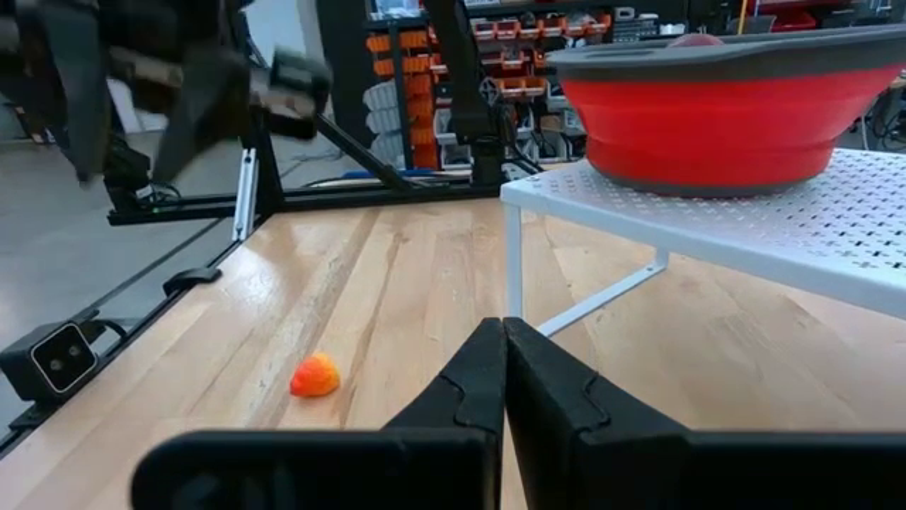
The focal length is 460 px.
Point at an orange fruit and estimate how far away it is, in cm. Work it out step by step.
Pixel: (316, 377)
Edges: (293, 374), (339, 374)
Span in pixels = 339 − 293 = 46 px
True span ≈ 3.3 cm
Distance = focal length × true span ÷ span in pixels = 460 × 3.3 ÷ 46 = 33.0 cm
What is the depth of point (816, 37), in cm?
18.9
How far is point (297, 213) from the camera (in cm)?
75.8
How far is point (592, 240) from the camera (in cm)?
56.1
